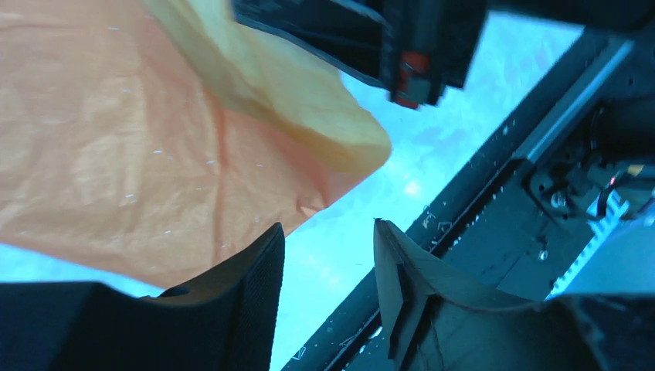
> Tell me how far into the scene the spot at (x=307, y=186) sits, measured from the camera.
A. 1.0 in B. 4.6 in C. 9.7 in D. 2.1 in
C.
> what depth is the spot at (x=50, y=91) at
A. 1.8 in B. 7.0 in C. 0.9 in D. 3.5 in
B.
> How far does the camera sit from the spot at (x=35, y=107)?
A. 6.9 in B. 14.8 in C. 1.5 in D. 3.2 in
A.
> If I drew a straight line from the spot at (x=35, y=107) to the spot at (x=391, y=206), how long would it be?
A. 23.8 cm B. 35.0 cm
A.
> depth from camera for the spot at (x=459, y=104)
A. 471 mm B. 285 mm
B.
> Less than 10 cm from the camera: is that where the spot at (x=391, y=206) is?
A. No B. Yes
A.
